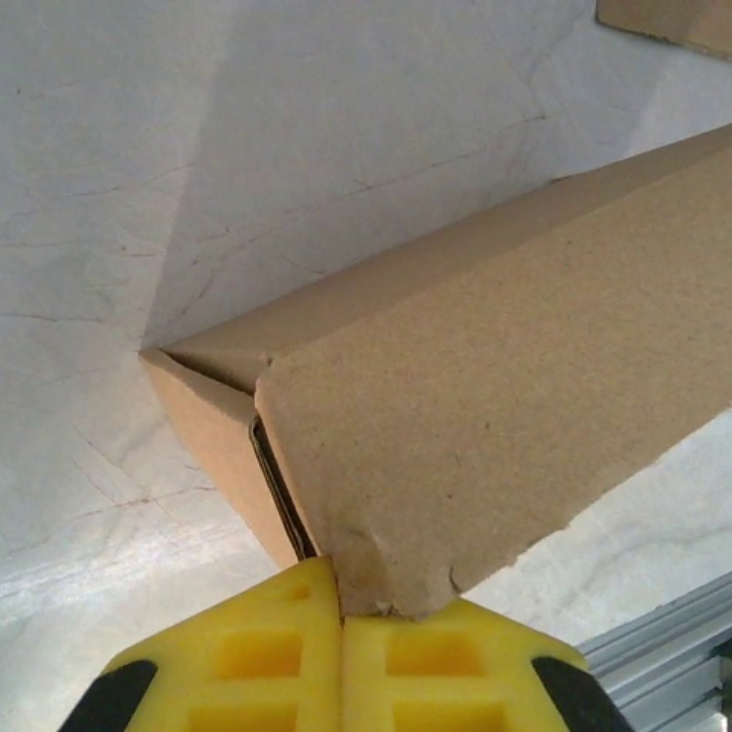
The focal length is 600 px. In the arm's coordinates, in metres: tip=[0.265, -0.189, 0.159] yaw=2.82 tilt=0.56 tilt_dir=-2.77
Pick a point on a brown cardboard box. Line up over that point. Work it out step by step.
Brown cardboard box: at (421, 412)
Going straight down, the gripper lands at: (171, 430)
Gap right in the image ≈ 0.011 m
Gap up in the image ≈ 0.029 m
Image right, in the arm's axes = (cos(yaw), sin(yaw)) = (cos(2.82), sin(2.82)) = (-0.949, 0.316)
Image up, in the arm's axes = (-sin(yaw), cos(yaw)) = (-0.316, -0.949)
Move = gap right · image right + gap up · image up = 0.011 · (-0.949, 0.316) + 0.029 · (-0.316, -0.949) = (-0.020, -0.024) m
Goal = tip + move = (0.265, -0.189) + (-0.020, -0.024) = (0.245, -0.213) m
Distance to move = √((-0.020)² + (-0.024)²) = 0.031 m
Lined up before moving (within 0.02 m)? 0.031 ≥ 0.02, so no
